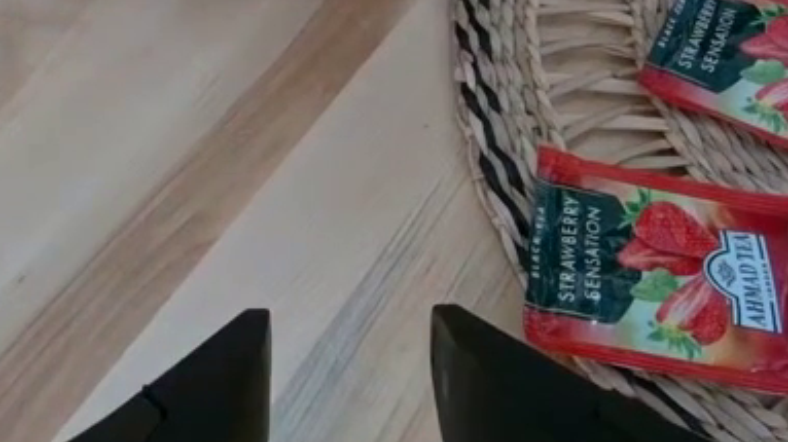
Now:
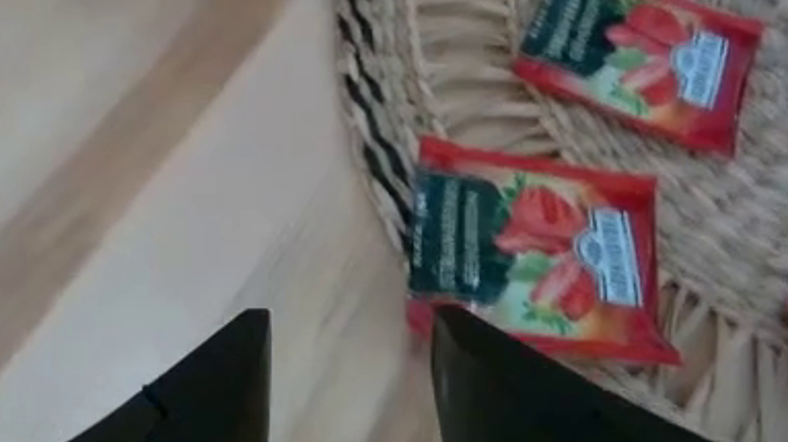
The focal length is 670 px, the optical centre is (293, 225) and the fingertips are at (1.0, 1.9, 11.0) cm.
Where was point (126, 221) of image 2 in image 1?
[240, 220]
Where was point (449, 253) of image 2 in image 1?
[569, 268]
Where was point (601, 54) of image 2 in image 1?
[736, 67]
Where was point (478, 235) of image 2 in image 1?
[599, 250]
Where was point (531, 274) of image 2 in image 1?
[657, 293]
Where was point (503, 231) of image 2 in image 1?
[626, 247]
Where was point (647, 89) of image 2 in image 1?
[787, 105]
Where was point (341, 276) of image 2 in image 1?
[456, 285]
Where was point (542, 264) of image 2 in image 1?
[669, 283]
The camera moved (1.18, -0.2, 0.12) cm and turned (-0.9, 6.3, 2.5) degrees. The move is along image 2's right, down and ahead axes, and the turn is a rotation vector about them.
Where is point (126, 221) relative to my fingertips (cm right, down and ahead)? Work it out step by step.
Same point in image 1: (240, 220)
Lens distortion: small
With the camera's turn undone = (240, 220) rotated by (0.9, -6.3, -2.5) degrees = (165, 213)
Disparity in x = 165 - 126 = 39 px
Pixels from centre = 165 - 293 = -128 px
Depth = (focal length × move right - pixels from centre × move ahead) / disparity = (670 × 1.18 - (-128) × 0.12) / 39 = (790.6 - (-15.36)) / 39 = 805.96 / 39 = 20.7 cm
Right of the camera = (x - centre x) × depth / focal length = (126 - 293) × 20.7 / 670 = -5.2 cm
Down from the camera = (y - centre y) × depth / focal length = (221 - 225) × 20.7 / 670 = -0.1 cm
Offset = (right, down, depth) - fingertips = (-5.2, -0.1, 20.7) - (1.0, 1.9, 11.0) = (-6.2, -2.0, 9.7) cm
If I closed now, would that point be between the fingertips? no
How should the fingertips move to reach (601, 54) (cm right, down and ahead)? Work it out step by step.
Same point in image 1: (736, 67)
Lens distortion: small, but the point shifts too little to triangulate reliably
Depth ≈ 22.6 cm
Right of the camera = (x - centre x) × depth / focal length = (601 - 293) × 22.6 / 670 = 10.4 cm
Down from the camera = (y - centre y) × depth / focal length = (54 - 225) × 22.6 / 670 = -5.8 cm
Offset = (right, down, depth) - fingertips = (10.4, -5.8, 22.6) - (1.0, 1.9, 11.0) = (9.4, -7.7, 11.6) cm
If I closed now, would that point be between the fingertips? no
